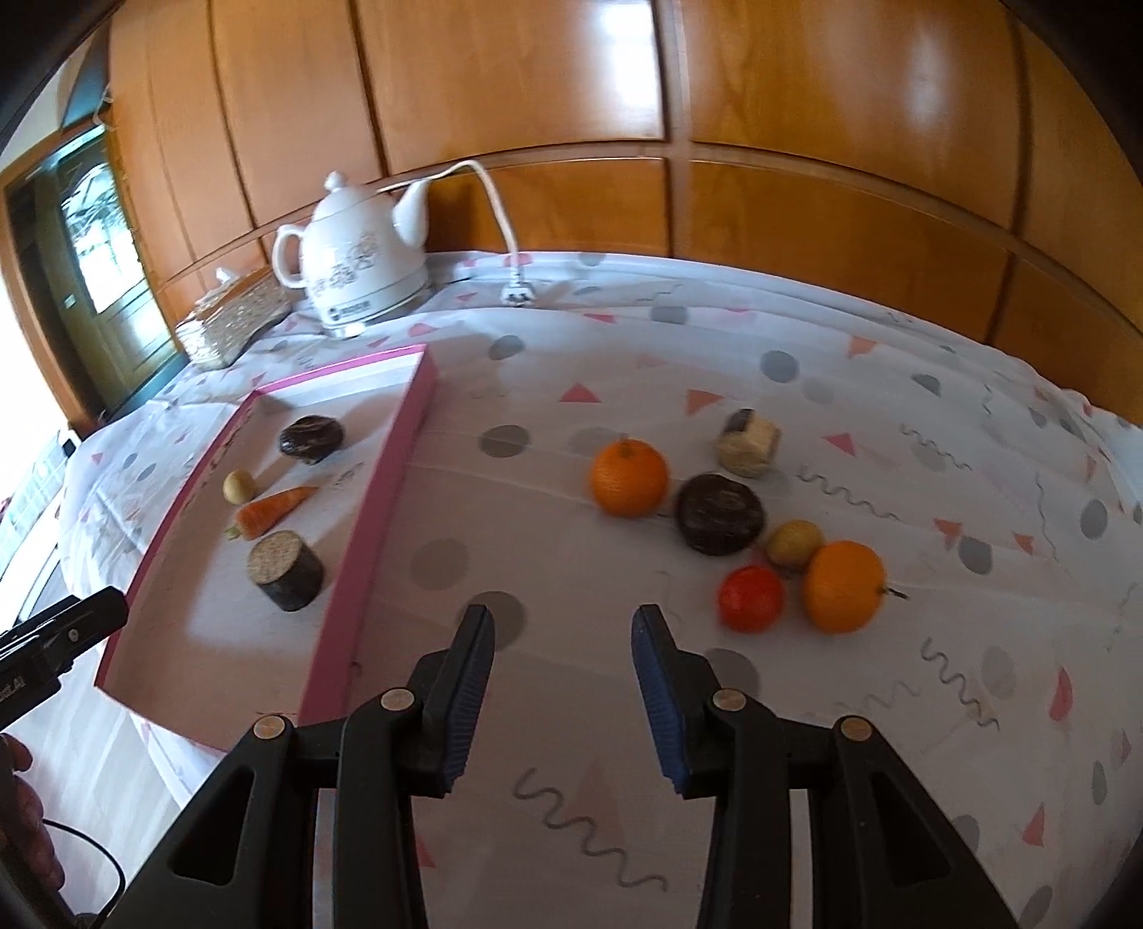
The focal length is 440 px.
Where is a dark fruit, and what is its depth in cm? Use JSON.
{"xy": [720, 514], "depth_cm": 19.1}
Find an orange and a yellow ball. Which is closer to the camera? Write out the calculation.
Orange: pixel (629, 472), depth ≈ 20.2 cm
Yellow ball: pixel (795, 540), depth ≈ 17.8 cm
Compare the depths: 17.8 < 20.2
Answer: yellow ball
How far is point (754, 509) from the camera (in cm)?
19.2
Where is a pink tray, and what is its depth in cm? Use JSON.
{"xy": [204, 656], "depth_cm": 17.4}
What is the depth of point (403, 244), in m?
0.406
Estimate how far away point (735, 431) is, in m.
0.220
